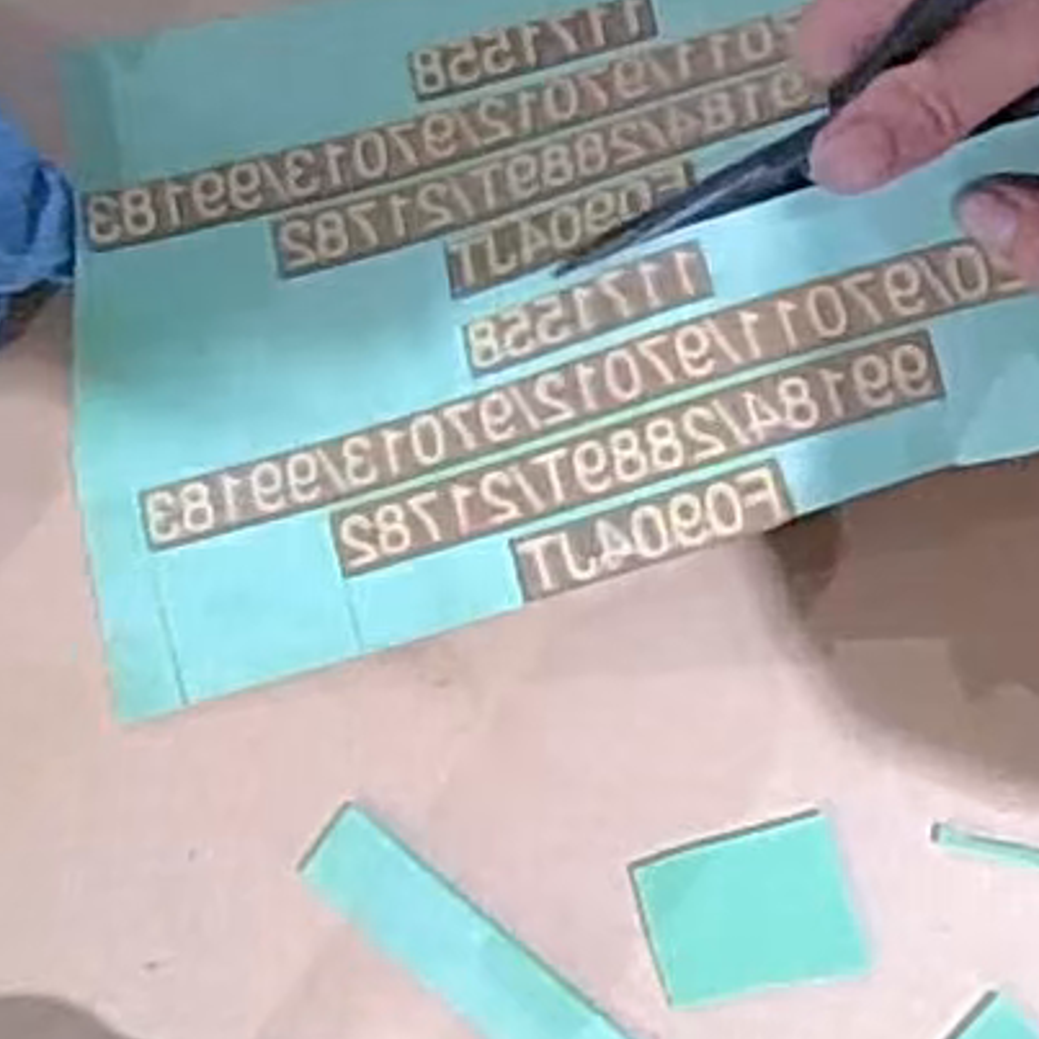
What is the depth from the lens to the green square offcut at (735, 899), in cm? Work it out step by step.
Edge pixels: (646, 942), (852, 887)
True span across the line of sight ≈ 5.3 cm
Span in pixels = √((852 − 646)² + (942 − 887)²) = 213 px
Focal length ≈ 1670 px
Distance from the camera = focal length × true span ÷ span in pixels = 1670 × 5.3 ÷ 213 = 41.6 cm
